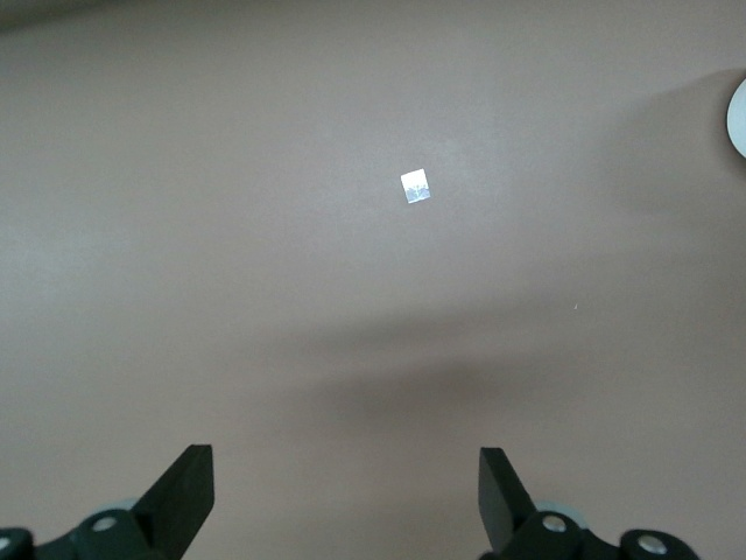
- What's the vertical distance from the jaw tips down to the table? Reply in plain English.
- I'd estimate 12.8 inches.
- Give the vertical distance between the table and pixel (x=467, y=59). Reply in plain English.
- Its height is 0.0 inches.
